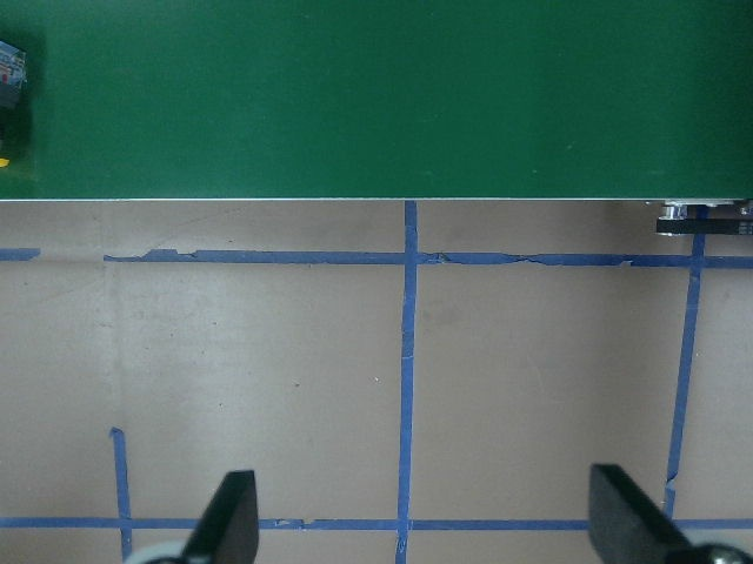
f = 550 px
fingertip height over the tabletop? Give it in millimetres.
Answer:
297
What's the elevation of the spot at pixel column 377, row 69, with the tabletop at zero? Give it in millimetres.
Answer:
72
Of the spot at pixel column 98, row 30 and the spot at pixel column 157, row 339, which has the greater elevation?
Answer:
spot at pixel column 98, row 30
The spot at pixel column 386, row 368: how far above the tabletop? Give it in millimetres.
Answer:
0
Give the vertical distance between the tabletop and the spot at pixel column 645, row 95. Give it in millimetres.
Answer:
72
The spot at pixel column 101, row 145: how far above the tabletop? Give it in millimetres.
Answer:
73
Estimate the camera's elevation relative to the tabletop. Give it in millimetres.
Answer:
446
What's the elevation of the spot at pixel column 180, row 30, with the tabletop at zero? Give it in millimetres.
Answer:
71
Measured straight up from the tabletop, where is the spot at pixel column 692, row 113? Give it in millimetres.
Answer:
72
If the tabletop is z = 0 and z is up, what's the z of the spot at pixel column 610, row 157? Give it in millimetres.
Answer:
74
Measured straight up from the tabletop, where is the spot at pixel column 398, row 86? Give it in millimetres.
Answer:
72
